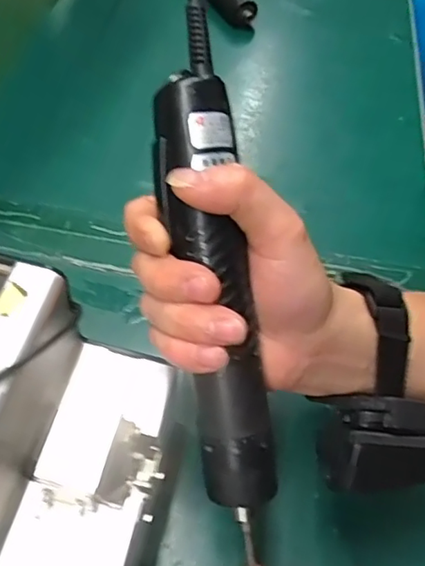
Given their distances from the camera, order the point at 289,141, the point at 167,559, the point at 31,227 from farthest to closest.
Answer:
the point at 289,141, the point at 31,227, the point at 167,559

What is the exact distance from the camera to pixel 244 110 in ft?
1.772

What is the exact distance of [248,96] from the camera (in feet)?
1.812

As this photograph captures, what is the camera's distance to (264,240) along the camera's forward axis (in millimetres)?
254

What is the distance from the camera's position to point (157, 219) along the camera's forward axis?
257 mm

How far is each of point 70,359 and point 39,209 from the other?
20.0 centimetres

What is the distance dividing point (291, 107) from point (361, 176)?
0.106m

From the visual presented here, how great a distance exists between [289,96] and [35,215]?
0.937ft

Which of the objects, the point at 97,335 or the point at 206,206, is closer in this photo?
the point at 206,206

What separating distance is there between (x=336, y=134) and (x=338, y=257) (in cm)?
15.3

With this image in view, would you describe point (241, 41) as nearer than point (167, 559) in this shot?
No

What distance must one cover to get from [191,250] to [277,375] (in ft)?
0.261

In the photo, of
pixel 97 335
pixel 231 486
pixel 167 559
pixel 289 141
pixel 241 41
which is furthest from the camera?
pixel 241 41

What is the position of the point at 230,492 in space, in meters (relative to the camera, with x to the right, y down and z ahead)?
(0.007, 0.092, 0.264)

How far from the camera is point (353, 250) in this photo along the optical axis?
45.1 cm

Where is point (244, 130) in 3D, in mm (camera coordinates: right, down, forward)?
(31, -147, 525)

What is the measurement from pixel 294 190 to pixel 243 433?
27.6 centimetres

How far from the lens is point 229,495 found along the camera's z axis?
264mm

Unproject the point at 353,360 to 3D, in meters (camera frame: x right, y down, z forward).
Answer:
(0.070, 0.038, 0.296)

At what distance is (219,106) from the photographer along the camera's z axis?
0.254 m

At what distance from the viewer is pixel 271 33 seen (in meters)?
0.623

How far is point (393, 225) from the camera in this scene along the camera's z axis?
1.564ft

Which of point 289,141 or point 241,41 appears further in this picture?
point 241,41
